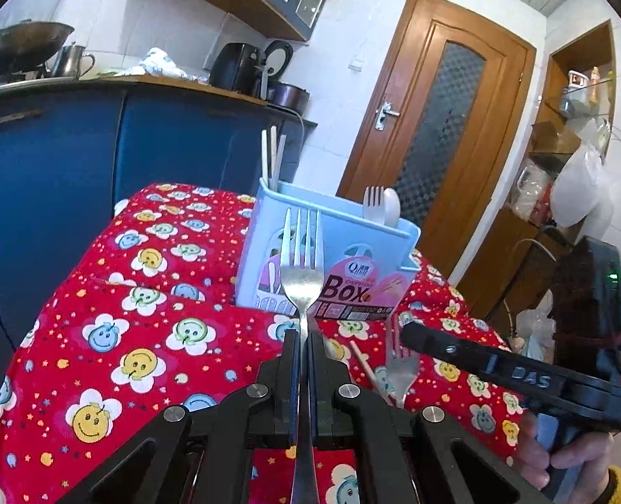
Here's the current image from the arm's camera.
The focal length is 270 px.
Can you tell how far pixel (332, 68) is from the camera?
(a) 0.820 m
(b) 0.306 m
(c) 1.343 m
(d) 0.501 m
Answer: c
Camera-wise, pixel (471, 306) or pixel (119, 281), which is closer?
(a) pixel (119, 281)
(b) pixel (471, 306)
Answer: a
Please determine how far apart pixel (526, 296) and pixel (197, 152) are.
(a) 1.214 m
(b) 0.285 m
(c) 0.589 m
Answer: a
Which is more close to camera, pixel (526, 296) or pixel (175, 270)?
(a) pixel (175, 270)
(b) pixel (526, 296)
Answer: a
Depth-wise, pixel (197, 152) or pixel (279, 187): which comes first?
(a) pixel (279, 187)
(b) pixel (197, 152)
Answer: a
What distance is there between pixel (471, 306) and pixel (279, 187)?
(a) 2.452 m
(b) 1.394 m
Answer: b
